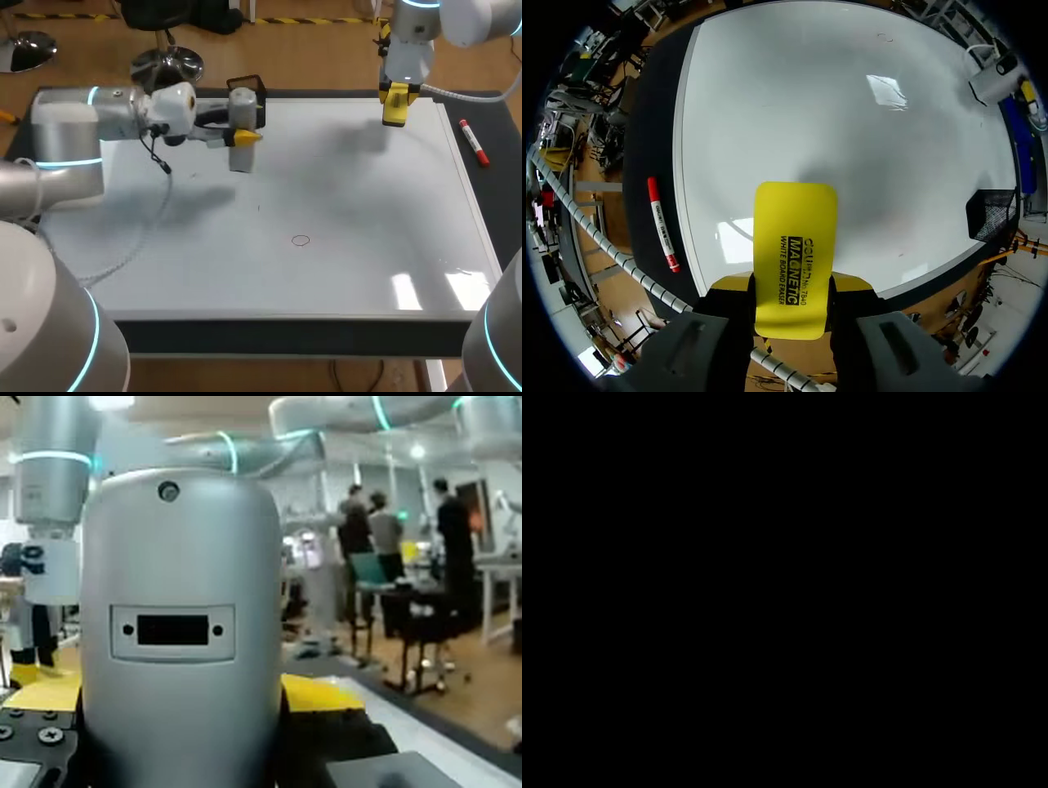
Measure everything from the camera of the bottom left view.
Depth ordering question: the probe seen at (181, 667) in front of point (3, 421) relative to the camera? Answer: Yes
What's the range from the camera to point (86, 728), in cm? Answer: Approximately 7.6 centimeters
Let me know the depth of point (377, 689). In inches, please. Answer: Approximately 22.1 inches
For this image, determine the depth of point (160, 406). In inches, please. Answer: Approximately 124.9 inches
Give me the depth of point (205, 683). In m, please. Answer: Approximately 0.071 meters
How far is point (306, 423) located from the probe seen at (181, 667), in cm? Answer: Approximately 64.9 centimeters
